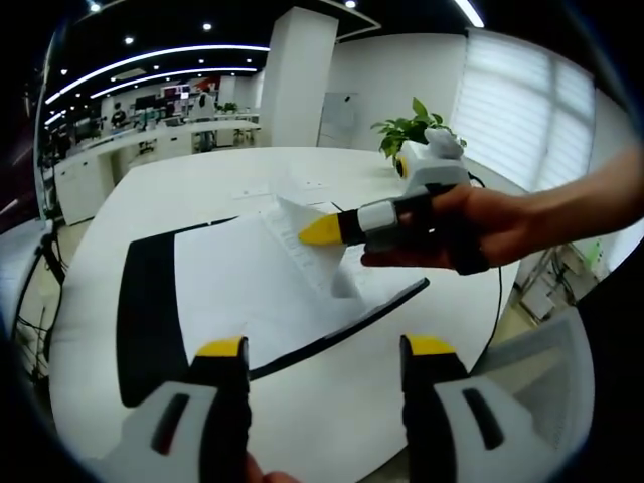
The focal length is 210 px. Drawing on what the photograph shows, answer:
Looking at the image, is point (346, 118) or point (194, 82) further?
point (194, 82)

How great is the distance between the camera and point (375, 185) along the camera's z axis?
745mm

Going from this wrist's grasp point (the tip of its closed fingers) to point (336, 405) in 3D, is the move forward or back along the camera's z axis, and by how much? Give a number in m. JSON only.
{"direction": "forward", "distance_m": 0.054}

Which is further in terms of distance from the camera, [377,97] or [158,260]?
[377,97]

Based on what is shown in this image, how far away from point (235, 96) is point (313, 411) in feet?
26.31

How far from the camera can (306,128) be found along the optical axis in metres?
2.77

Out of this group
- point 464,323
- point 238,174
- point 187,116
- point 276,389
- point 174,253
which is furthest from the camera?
point 187,116

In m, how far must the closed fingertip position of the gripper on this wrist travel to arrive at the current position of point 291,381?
0.12

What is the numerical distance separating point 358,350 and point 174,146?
7.852 ft

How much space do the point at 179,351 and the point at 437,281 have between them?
1.370 ft

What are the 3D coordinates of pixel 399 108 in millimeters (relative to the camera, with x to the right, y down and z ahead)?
(1012, -1799, 2316)

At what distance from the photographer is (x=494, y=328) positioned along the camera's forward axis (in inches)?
10.25

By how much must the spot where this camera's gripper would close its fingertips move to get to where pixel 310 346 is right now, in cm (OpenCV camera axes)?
(-2.0, 6.3, 10.9)

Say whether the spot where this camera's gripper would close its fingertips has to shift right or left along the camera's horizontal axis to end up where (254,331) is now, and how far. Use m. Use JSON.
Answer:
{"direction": "left", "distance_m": 0.085}

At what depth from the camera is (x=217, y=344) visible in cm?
8.7

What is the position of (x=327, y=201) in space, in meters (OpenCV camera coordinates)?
(0.007, -0.105, 0.547)

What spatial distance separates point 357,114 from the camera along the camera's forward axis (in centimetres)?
289.1

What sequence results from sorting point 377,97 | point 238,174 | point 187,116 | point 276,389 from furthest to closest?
point 187,116 → point 377,97 → point 238,174 → point 276,389

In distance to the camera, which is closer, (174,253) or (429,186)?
(429,186)

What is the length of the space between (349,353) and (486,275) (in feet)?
1.30

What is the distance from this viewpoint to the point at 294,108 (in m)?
2.46

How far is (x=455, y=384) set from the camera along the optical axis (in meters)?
0.05

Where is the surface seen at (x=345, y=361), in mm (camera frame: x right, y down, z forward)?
(24, 137, 214)

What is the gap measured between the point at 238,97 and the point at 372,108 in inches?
218.72

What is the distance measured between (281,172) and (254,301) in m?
0.55

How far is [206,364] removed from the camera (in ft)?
0.23

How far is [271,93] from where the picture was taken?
7.541ft
